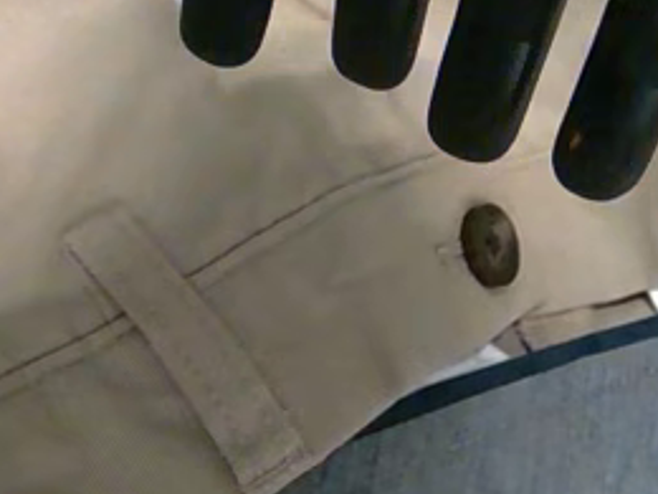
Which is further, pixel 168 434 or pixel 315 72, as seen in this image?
pixel 315 72

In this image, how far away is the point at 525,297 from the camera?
0.729 feet

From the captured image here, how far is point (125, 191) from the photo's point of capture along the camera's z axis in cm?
17.9

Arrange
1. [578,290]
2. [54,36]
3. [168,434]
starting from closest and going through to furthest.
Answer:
[168,434], [54,36], [578,290]

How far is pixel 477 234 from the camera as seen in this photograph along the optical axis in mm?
215

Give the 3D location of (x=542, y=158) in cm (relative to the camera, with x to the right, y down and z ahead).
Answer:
(5.1, -2.1, 24.5)

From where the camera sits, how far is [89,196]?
0.175m

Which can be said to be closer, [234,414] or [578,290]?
[234,414]

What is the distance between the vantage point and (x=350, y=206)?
0.201 m

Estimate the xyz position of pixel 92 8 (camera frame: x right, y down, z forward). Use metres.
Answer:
(-0.048, -0.048, 0.201)

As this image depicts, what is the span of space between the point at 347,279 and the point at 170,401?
0.046 metres

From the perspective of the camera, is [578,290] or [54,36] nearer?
[54,36]

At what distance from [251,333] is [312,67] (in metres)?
0.073

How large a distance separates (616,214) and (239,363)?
12.2 centimetres

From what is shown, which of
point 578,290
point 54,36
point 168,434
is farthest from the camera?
point 578,290

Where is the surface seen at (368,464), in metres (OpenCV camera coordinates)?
(0.007, 0.041, 0.186)

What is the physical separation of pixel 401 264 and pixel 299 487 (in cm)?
4.9

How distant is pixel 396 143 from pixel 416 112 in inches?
0.54

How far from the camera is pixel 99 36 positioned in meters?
0.197

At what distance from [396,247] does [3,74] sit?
8.3cm

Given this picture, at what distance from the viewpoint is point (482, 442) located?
20.1cm

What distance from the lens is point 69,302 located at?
0.533 ft

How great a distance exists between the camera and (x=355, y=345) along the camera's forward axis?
0.605 ft
